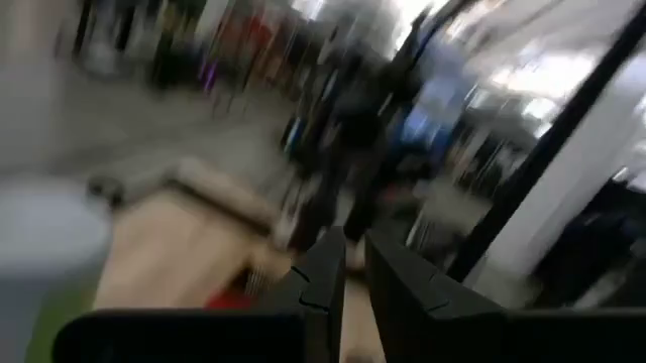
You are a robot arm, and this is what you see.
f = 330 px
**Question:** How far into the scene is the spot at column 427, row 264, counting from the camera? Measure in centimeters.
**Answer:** 7.8 cm.

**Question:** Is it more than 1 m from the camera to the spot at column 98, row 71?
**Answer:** Yes.

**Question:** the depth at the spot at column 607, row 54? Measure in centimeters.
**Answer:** 60.2 cm.

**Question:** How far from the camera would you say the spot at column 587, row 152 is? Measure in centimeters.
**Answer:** 270.7 cm.

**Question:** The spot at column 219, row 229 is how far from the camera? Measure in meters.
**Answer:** 0.616 m.

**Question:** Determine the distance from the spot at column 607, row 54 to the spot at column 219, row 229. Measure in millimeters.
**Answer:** 794 mm.

